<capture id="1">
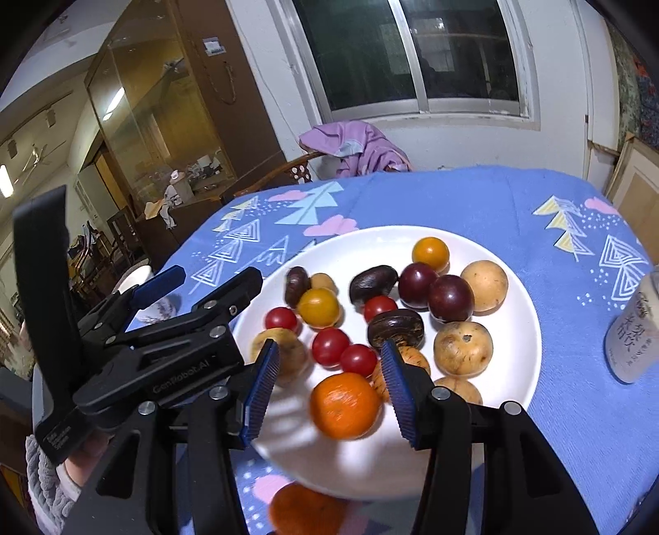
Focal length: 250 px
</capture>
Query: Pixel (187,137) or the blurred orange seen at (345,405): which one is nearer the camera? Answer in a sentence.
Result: The blurred orange seen at (345,405) is in front.
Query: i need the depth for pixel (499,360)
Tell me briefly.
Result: About 15.7 centimeters from the camera.
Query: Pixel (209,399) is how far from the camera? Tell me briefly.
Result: Estimated at 6.8 centimeters.
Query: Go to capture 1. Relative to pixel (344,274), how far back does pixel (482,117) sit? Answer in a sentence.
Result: It's 57.7 centimeters farther away.
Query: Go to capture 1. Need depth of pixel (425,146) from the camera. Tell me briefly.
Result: Around 104.8 centimeters.
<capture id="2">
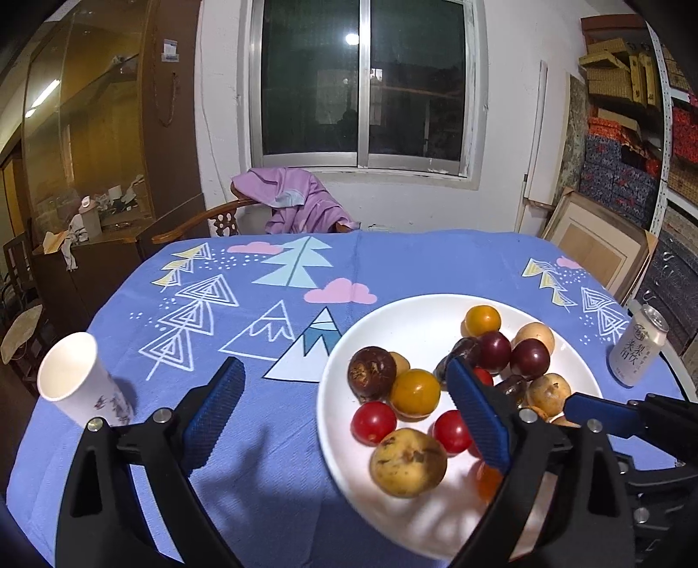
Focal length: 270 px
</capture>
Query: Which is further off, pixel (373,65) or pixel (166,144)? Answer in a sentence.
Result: That's pixel (373,65).
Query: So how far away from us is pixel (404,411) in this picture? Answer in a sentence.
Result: Pixel (404,411) sits about 17.0 centimeters away.
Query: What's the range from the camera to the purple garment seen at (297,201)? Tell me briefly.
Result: 90.7 centimeters from the camera.
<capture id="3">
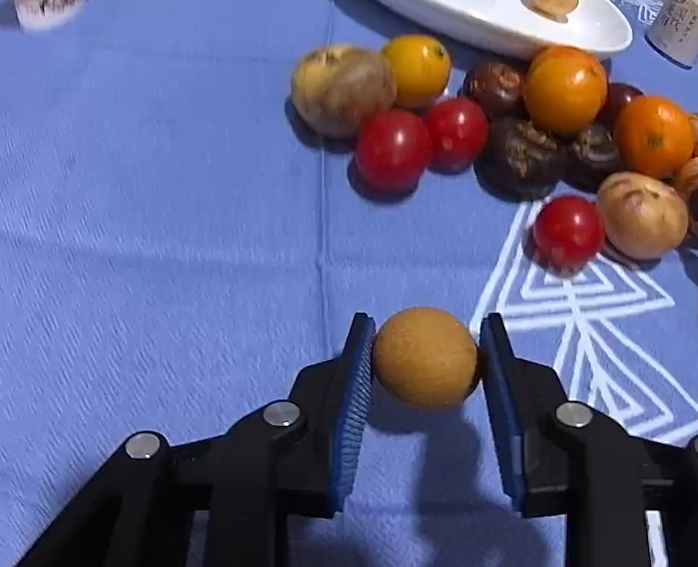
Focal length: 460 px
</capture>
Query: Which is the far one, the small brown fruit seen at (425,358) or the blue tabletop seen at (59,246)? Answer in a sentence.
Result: It's the blue tabletop.
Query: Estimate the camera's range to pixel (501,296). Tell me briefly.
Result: About 16.7 centimeters.
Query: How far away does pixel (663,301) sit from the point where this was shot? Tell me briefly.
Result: Depth: 17.6 centimeters.
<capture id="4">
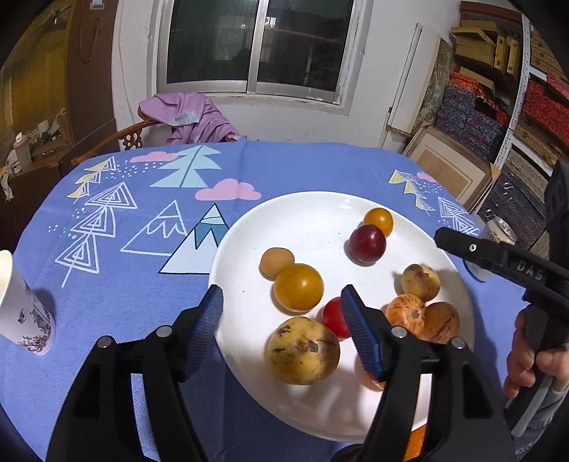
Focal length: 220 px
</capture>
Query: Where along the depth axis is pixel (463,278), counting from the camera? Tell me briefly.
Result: Roughly 23.2 centimeters from the viewpoint.
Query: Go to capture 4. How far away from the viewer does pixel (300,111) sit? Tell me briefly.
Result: Depth: 110.7 centimeters.
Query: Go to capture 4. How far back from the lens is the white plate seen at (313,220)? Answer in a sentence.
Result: It's roughly 24.6 centimeters from the lens.
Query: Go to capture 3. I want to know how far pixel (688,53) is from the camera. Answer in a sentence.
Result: It's about 33.4 centimeters away.
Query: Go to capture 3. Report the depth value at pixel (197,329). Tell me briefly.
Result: Close to 14.3 centimeters.
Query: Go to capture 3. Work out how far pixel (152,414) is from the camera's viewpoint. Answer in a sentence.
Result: Its depth is about 12.6 centimeters.
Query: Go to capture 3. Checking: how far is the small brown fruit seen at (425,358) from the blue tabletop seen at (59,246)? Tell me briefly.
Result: 13.6 centimeters
